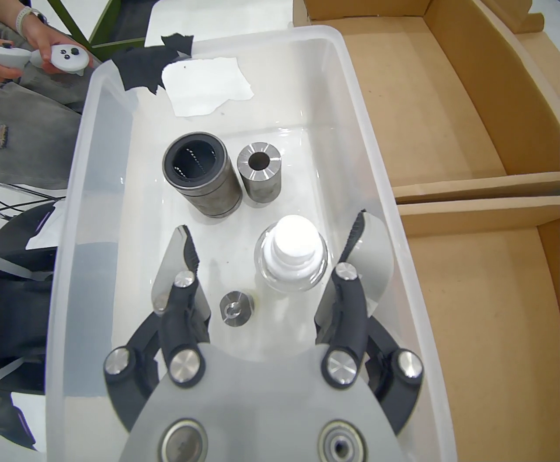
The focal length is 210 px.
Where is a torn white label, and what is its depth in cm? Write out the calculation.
Location: (205, 89)
Edges: (197, 60), (216, 109)
Apparent size = √((216 - 197)² + (109 - 60)²) = 53 px
Actual size ≈ 4.5 cm
Depth = focal length × actual size / apparent size = 210 × 4.5 / 53 = 17.8 cm
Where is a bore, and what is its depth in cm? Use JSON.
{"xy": [259, 160], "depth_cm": 18.4}
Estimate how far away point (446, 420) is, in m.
0.082
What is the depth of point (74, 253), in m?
0.118
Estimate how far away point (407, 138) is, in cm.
22.9
